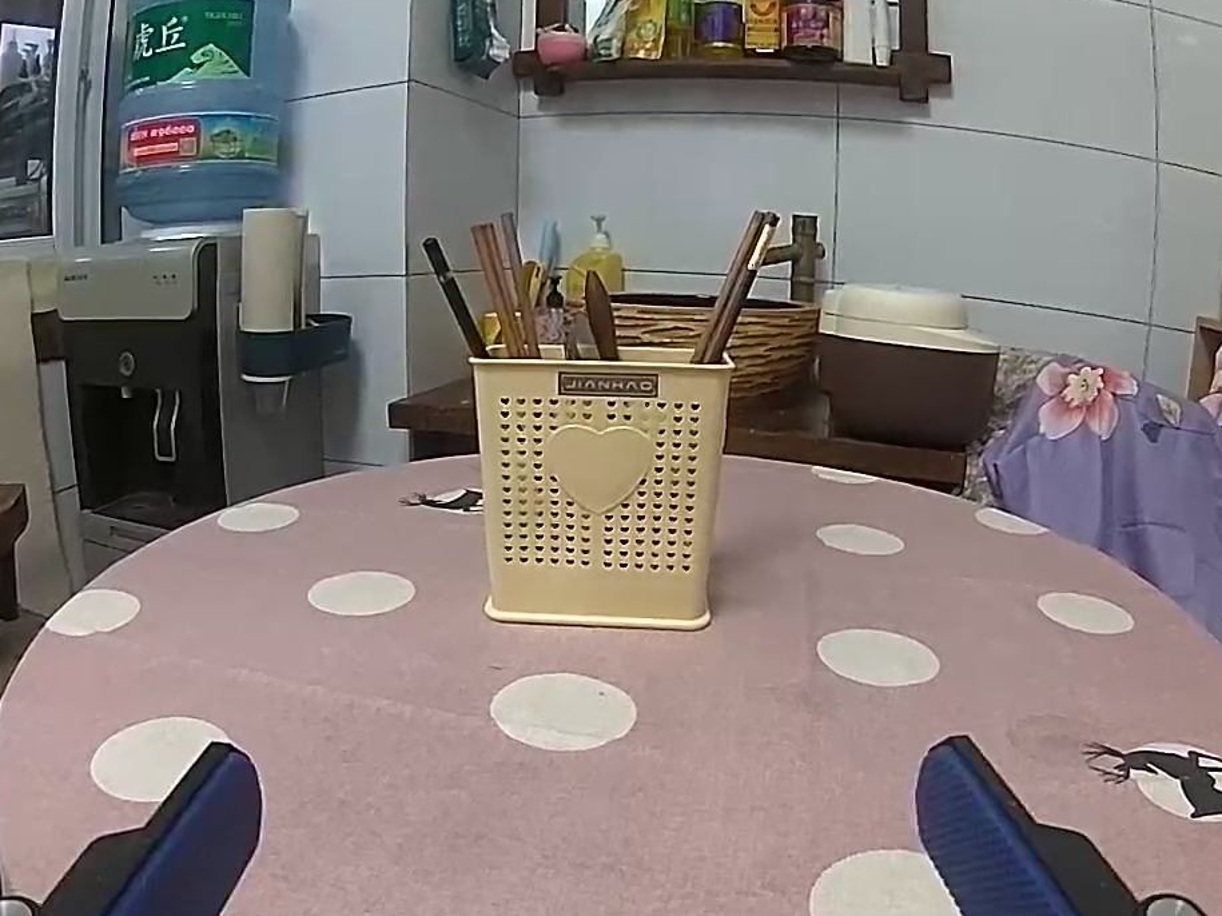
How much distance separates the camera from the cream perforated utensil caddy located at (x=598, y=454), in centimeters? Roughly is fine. around 45 centimeters
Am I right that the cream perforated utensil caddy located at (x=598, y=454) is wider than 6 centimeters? yep
